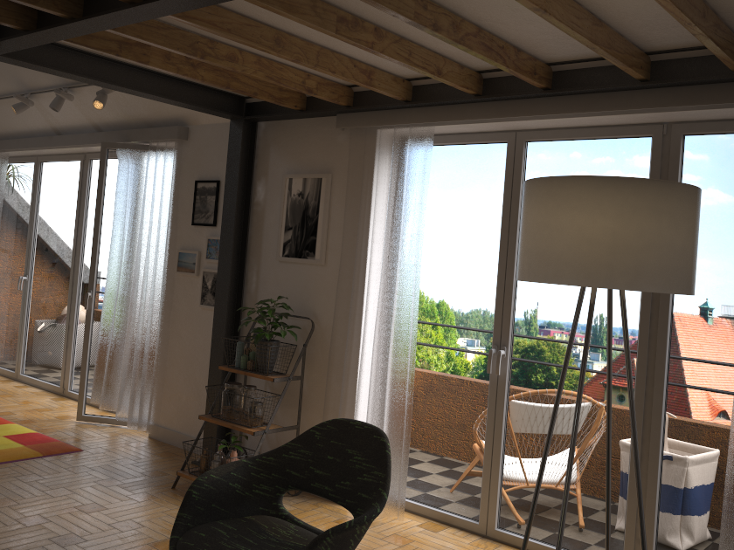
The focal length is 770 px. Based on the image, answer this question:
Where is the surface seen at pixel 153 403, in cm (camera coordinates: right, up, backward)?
(-159, -96, -576)

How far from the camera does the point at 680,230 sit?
195 cm

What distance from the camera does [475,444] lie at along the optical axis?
4418 millimetres

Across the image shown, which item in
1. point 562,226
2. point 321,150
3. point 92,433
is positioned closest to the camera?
point 562,226

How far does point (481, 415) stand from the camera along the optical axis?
4401 millimetres

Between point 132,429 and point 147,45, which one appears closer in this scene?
point 147,45

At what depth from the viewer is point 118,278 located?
238 inches

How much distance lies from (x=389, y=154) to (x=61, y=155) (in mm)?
4123

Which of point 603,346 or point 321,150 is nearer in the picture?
point 603,346

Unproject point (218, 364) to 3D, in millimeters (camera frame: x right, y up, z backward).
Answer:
(-991, -597, -5173)

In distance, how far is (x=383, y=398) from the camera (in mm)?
4483

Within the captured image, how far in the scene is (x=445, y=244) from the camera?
459 centimetres

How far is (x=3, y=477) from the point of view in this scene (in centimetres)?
460

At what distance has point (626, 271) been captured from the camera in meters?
1.92

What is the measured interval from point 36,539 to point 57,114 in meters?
4.10

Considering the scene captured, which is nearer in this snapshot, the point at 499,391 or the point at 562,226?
the point at 562,226

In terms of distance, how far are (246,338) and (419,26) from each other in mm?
2443

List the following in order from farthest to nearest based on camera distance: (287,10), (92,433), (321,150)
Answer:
(92,433)
(321,150)
(287,10)

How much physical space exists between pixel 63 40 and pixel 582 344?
9.74ft

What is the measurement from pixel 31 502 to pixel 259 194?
92.1 inches

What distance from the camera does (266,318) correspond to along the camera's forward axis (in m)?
4.89

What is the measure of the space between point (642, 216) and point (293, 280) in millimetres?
3314

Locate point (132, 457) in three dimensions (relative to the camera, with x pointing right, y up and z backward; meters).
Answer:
(-1.60, -1.24, -5.29)
